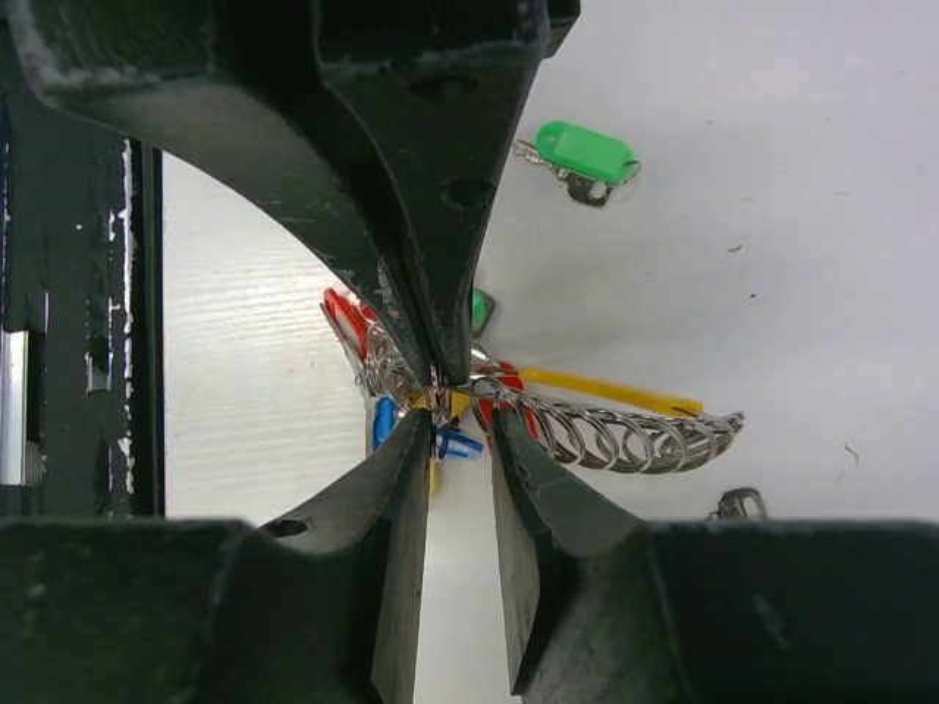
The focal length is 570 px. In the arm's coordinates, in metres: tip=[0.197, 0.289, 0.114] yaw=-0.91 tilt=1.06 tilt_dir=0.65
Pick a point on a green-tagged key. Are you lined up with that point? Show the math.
Green-tagged key: at (584, 157)
Where the gripper would land if lowered straight down: (462, 431)
Offset right in the picture ≈ 0.057 m
Offset up in the picture ≈ 0.125 m
Picture right, in the arm's axes = (cos(yaw), sin(yaw)) = (cos(-0.91), sin(-0.91)) = (0.614, -0.790)
Picture up, in the arm's axes = (-sin(yaw), cos(yaw)) = (0.790, 0.614)
Move = offset right × picture right + offset up × picture up = 0.057 × (0.614, -0.790) + 0.125 × (0.790, 0.614) = (0.134, 0.032) m
Target = tip + move = (0.197, 0.289) + (0.134, 0.032) = (0.331, 0.321) m
Distance to move = √(0.134² + 0.032²) = 0.138 m
Lined up (within 0.02 m)? 0.138 ≥ 0.02, so no
